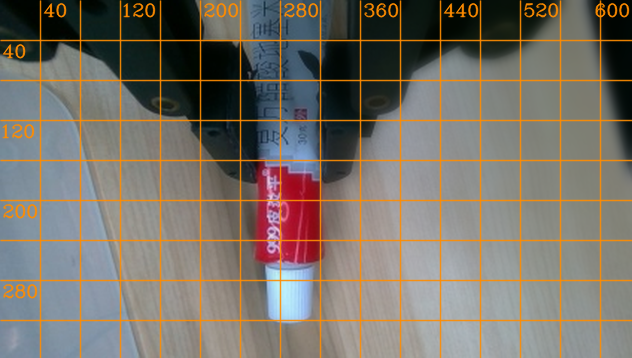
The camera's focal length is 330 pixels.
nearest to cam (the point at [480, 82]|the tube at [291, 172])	the tube at [291, 172]
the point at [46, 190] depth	11.3 cm
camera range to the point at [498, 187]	11.2 cm
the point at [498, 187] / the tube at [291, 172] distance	7.6 cm
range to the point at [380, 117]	11.2 cm
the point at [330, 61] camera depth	7.4 cm
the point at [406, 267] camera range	11.3 cm
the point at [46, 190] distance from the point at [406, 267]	12.9 cm
